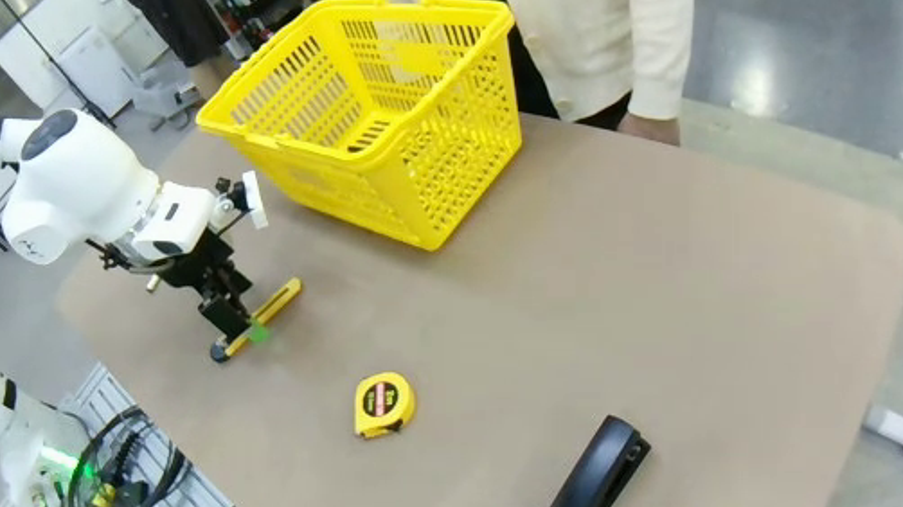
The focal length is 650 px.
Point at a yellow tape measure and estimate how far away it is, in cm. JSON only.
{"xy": [385, 403], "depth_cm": 62.9}
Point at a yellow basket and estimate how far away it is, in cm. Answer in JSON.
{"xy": [375, 110], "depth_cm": 90.8}
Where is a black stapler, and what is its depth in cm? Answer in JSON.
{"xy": [617, 448], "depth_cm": 48.9}
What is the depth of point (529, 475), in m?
0.558
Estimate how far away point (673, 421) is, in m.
0.537
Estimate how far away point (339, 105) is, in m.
0.881
